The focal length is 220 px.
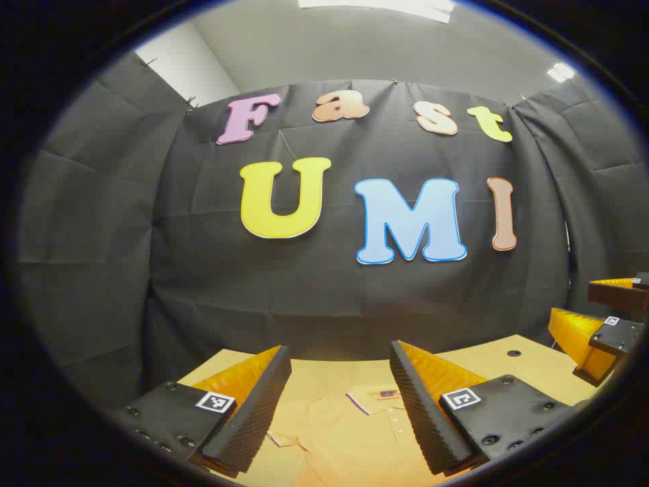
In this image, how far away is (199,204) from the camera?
2.635ft

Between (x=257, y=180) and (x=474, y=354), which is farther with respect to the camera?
(x=257, y=180)

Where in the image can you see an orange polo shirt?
(349, 433)

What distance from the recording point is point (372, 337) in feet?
2.211

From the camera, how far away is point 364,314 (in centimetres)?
68.7

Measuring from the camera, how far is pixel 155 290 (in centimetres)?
77.2

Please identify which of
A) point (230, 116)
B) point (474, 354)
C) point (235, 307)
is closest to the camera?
point (474, 354)

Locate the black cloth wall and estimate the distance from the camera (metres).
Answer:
[325,291], 0.715 metres

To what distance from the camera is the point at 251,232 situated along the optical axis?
0.765 metres

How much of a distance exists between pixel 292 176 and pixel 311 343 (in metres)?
0.706

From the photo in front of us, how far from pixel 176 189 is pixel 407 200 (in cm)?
101.5

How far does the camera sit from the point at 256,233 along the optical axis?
0.765 meters

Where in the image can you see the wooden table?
(535, 368)

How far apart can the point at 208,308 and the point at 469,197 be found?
113.9 centimetres

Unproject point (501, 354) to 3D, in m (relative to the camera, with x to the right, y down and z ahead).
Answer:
(0.597, 0.429, 0.454)

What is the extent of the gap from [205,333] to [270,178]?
0.764m

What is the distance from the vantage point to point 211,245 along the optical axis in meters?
0.770

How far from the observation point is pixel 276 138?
81.9 cm

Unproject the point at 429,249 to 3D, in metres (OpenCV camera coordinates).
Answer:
(0.357, 0.023, 0.676)

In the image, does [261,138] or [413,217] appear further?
[261,138]
